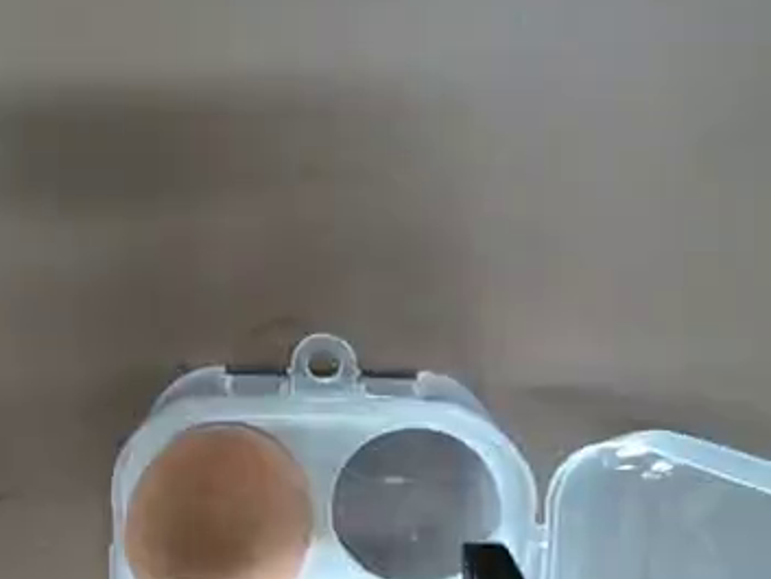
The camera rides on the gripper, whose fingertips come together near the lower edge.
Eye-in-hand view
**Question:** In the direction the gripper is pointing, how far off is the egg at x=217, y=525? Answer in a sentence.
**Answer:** Depth-wise, along the approach, the egg at x=217, y=525 lies in front of the fingers by 2.8 cm.

